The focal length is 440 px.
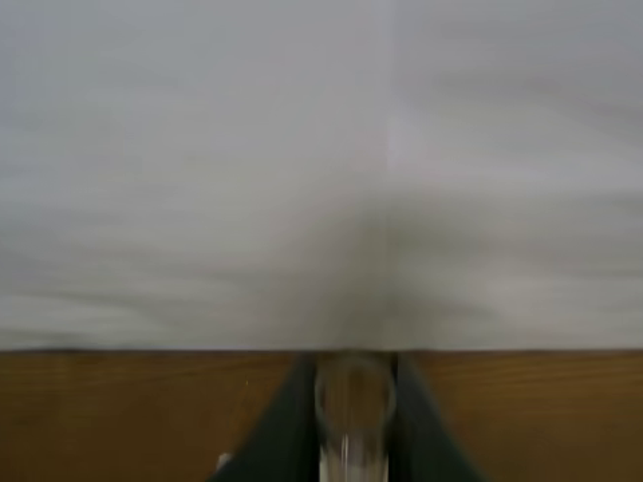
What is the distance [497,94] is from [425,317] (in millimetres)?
250

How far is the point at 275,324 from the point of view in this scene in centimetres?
47.9

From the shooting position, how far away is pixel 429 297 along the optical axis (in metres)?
0.425

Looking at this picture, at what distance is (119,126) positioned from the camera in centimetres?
31.5

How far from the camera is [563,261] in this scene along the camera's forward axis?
1.223 ft

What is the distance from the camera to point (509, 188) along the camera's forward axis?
0.321 m

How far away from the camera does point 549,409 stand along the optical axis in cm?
40.7

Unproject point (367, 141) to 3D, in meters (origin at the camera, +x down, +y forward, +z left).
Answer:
(-0.070, 0.305, -0.033)

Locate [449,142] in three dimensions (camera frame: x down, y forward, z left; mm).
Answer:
(-68, 298, -89)

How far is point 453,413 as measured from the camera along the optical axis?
0.416 m

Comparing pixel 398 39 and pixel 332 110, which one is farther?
pixel 332 110

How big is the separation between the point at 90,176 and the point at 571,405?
1.557 feet

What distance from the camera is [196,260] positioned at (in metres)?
0.413

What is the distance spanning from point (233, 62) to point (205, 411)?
33.7cm

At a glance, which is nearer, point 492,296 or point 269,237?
point 269,237

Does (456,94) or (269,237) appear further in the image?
(269,237)

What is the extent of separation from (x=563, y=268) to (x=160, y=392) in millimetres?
419
